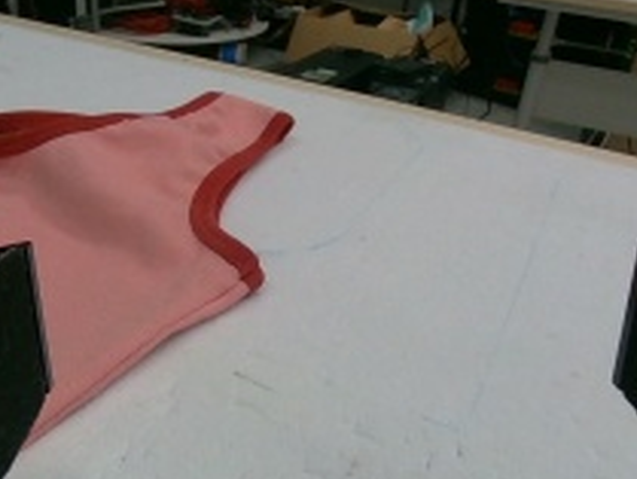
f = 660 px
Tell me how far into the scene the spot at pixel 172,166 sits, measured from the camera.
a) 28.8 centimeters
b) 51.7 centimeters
a

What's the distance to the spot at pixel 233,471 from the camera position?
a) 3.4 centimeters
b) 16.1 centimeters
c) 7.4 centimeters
b

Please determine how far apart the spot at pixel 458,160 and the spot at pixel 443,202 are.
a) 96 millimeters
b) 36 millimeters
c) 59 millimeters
c

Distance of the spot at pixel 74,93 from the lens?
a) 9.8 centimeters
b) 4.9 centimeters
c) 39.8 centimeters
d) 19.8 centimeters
c

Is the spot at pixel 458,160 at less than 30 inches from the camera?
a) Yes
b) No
a

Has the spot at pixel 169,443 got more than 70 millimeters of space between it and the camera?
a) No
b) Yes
b

